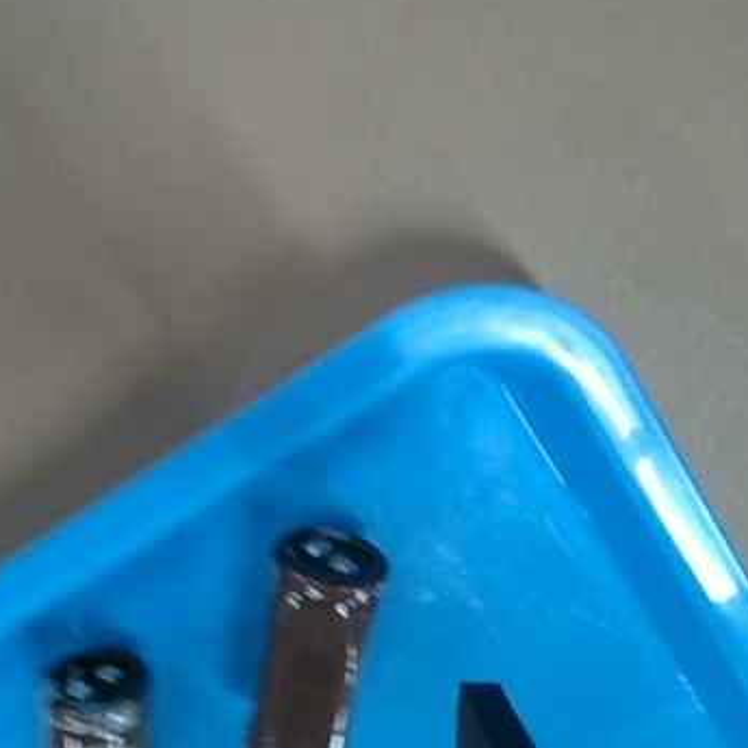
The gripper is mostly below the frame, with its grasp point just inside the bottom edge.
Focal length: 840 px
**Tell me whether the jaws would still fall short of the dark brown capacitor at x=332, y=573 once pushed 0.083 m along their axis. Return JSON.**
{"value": false}

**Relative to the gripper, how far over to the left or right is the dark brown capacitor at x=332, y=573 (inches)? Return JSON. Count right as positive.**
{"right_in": 1.1}

